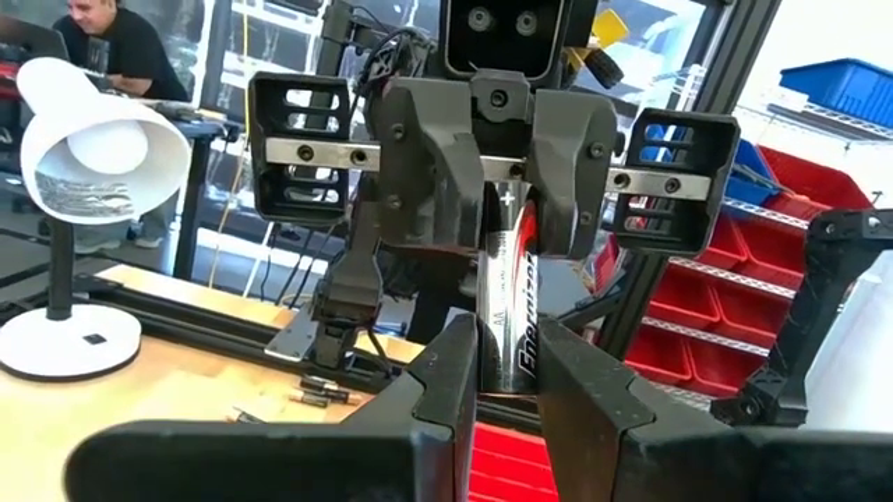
Down or up: in the picture, where is the red tray at [656, 356] compared with the silver-and-black battery?
down
For the red tray at [656, 356] to end up at the silver-and-black battery, does it shift right or left?
left
Compared with 3 cm, is the silver-and-black battery narrower? Write 1 for yes and 0 for no.
1
Seen from the camera, does the red tray at [656, 356] appear farther or closer than the silver-and-black battery?
farther
